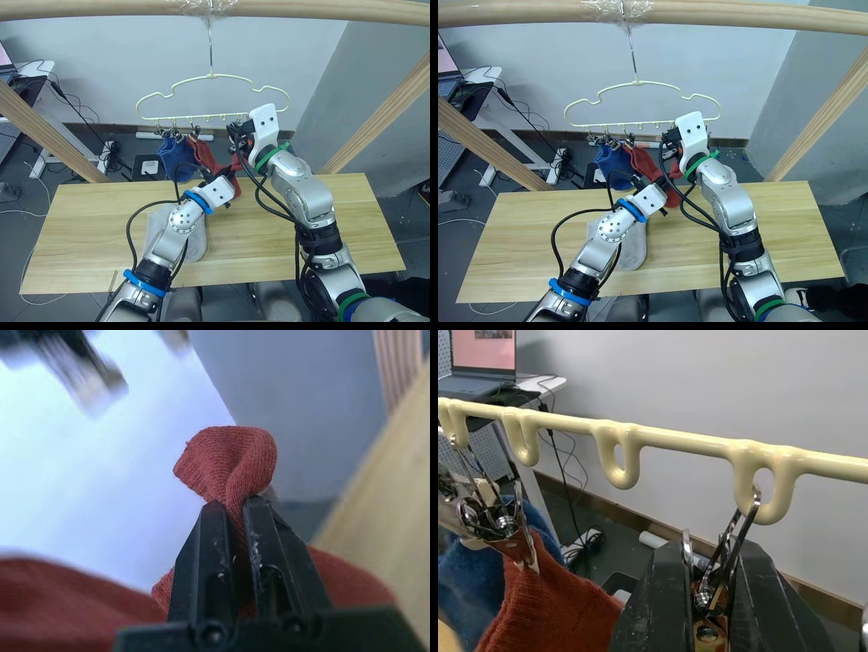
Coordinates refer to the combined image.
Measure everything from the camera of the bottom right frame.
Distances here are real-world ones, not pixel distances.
The distance of the spot at (768,516) from the spot at (663,530) is about 120.3 cm.
The spot at (506,410) has a depth from the camera of 11.2 cm.
The spot at (768,516) lies at roughly 8.8 cm from the camera.
The spot at (663,530) has a depth from the camera of 128.3 cm.
The range from the camera to the spot at (782,614) is 6.5 cm.
The segment joining the spot at (650,636) and the spot at (506,410) has a length of 8.4 cm.
In camera coordinates, the spot at (650,636) has a depth of 6.2 cm.
The spot at (660,595) appears at a camera distance of 7.1 cm.
